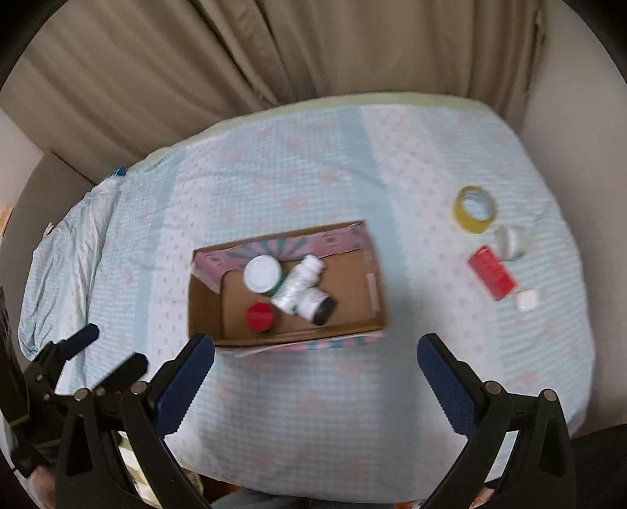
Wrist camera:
In the actual world, the red box at x=491, y=271 is how far from the white bottle at x=297, y=286?
Approximately 0.348 m.
In the actual world, the open cardboard box at x=204, y=309 is how far from the white cup at x=511, y=242?
That's roughly 0.588 m.
the depth at the open cardboard box at x=204, y=309?
The depth is 0.405 m.
Depth to the yellow tape roll at x=475, y=209, please.
Maybe 0.427 m.
